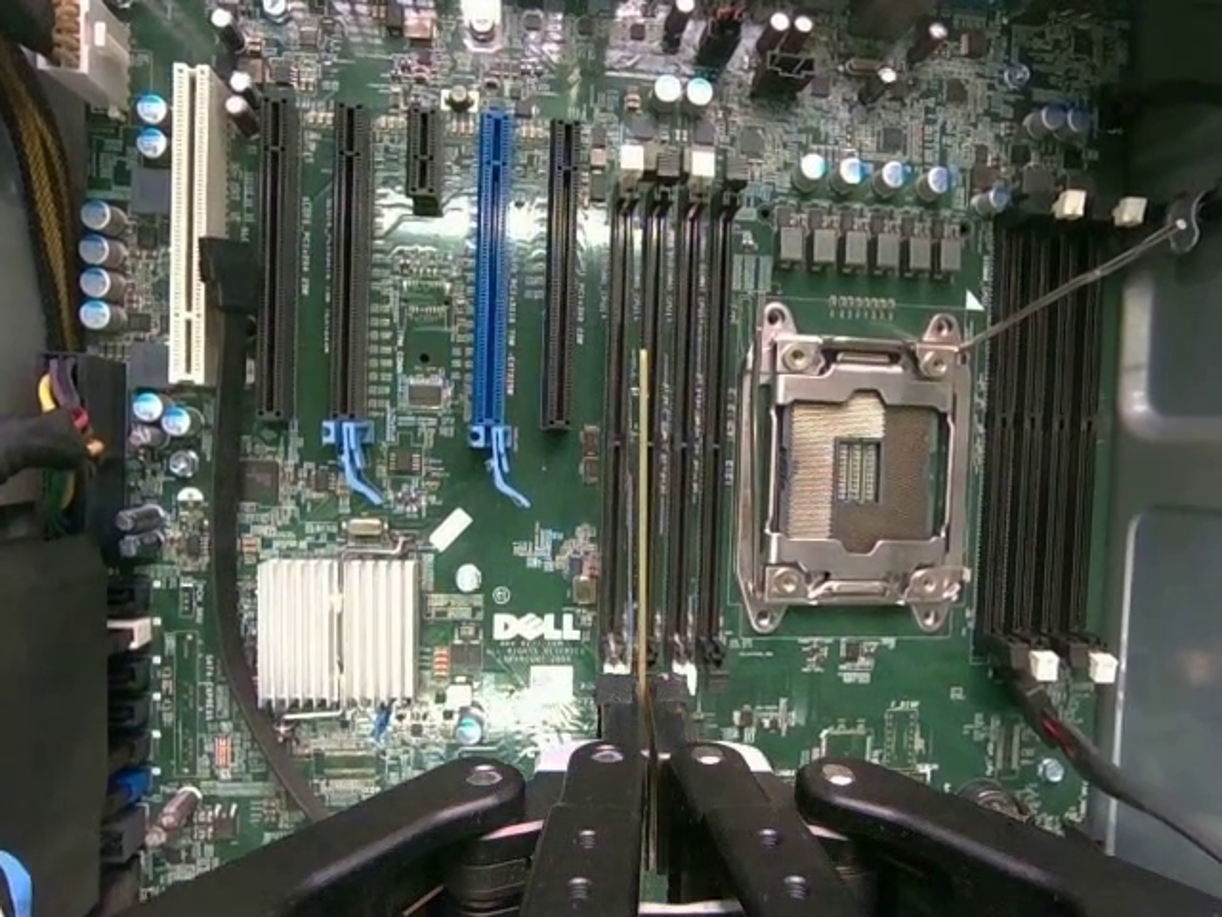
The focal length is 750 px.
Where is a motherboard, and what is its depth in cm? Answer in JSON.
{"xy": [480, 556], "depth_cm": 22.8}
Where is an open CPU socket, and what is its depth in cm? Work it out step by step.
Location: (858, 469)
Edge pixels: (852, 603), (855, 338)
Size in the image = sqrt((855 - 852)**2 + (603 - 338)**2) = 265 px
Real size ~ 8.4 cm
Distance = focal length * real size / size in the image = 750 * 8.4 / 265 = 23.8 cm
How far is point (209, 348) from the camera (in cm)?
20.5
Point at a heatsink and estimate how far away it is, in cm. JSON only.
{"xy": [337, 627], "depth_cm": 21.6}
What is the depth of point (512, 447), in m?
0.228
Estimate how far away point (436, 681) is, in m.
0.228
